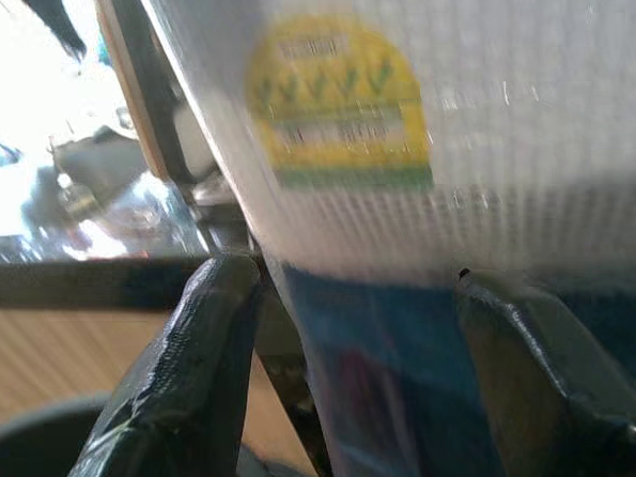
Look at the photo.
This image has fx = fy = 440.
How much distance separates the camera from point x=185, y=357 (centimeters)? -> 6.4 centimeters.
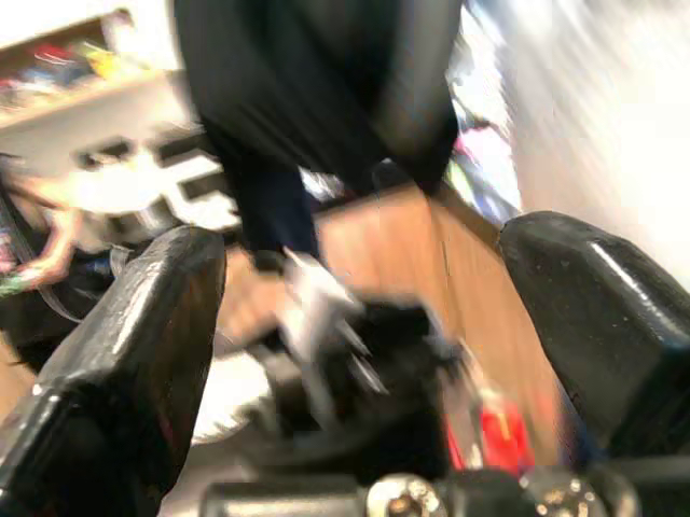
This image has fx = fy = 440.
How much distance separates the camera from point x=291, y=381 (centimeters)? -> 28.5 centimeters.
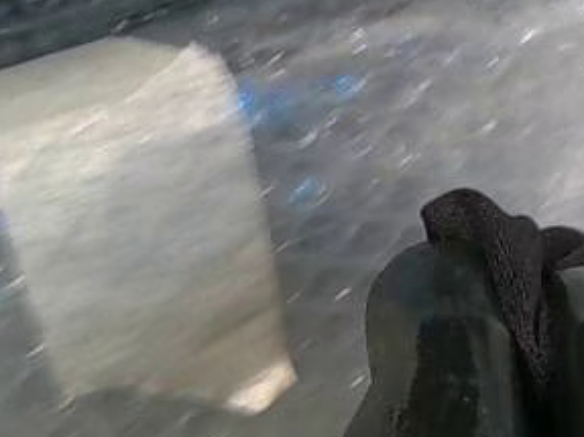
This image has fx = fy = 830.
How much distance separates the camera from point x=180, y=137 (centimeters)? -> 12.0 centimeters.
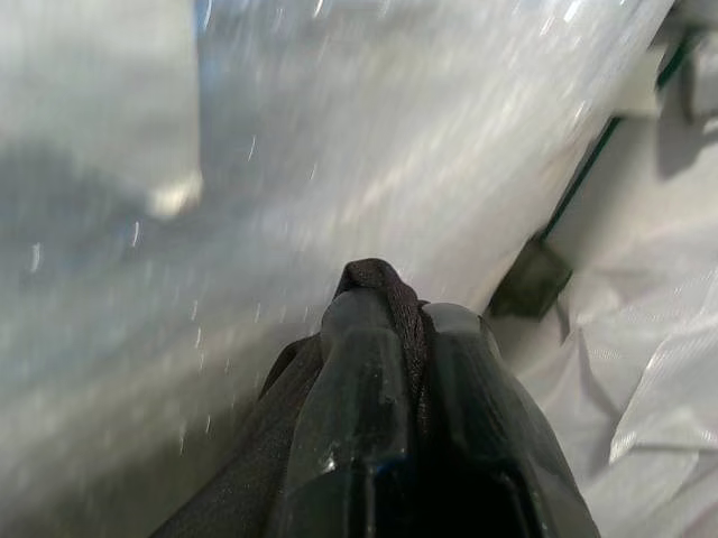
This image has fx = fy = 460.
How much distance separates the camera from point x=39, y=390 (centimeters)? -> 10.8 centimeters.
